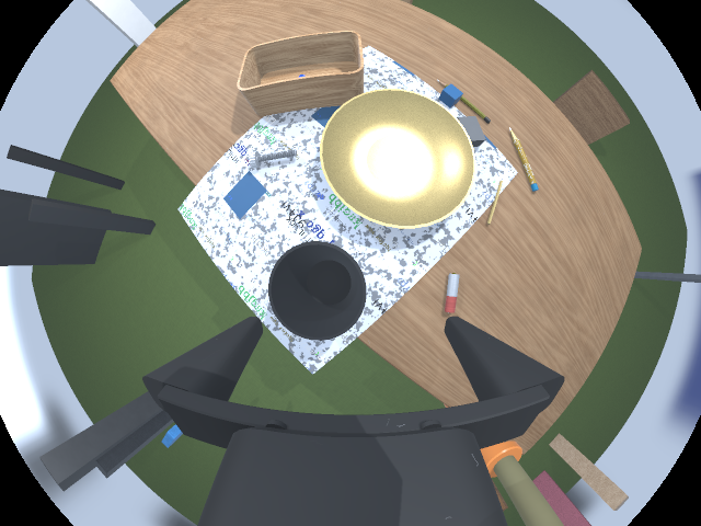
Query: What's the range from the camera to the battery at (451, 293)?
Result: 0.282 metres
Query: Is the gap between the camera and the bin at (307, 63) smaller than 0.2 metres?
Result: No
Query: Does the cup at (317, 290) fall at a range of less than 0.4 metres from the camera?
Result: Yes
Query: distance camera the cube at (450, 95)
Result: 0.265 metres
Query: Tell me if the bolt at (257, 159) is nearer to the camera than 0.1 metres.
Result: No
